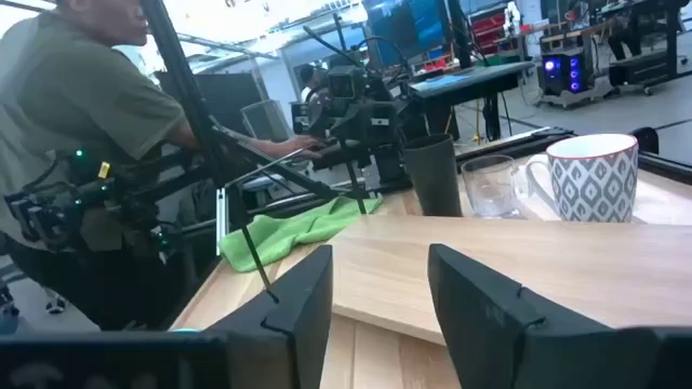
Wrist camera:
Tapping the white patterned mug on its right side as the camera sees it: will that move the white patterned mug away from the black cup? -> no
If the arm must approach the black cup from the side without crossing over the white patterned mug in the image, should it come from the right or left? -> left
